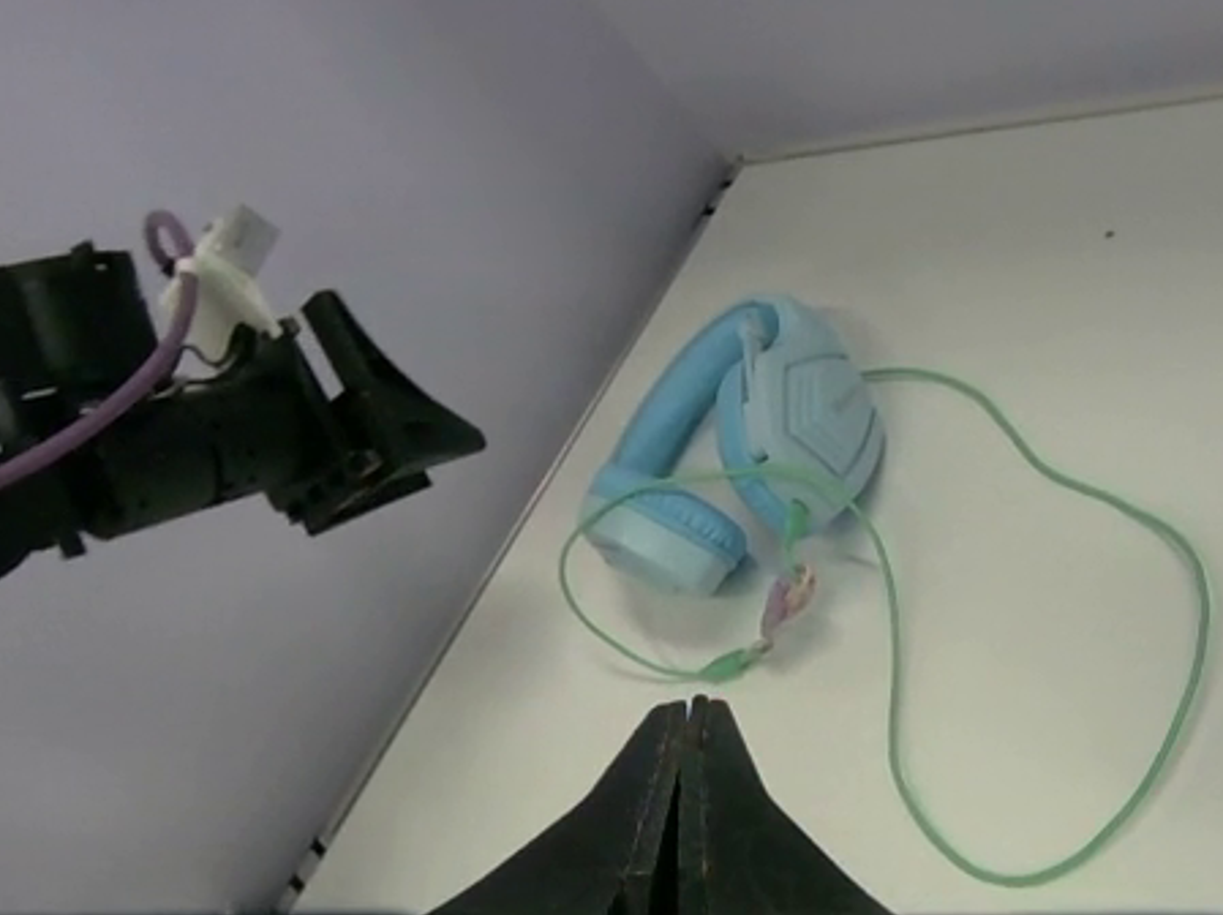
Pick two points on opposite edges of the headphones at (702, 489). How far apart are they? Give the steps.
True span: about 16.7 cm
Endpoints: (621, 571), (843, 349)
Apparent span = sqrt((843 - 621)^2 + (571 - 349)^2) = 314 px
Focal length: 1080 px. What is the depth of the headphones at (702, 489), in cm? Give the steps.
Distance = focal length * true span / apparent span = 1080 * 16.7 / 314 = 57.4 cm
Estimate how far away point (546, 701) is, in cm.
68.6
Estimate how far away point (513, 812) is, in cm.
65.1
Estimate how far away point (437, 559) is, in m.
0.846
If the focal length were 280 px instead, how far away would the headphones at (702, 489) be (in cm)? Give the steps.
Distance = focal length * true span / apparent span = 280 * 16.7 / 314 = 14.9 cm
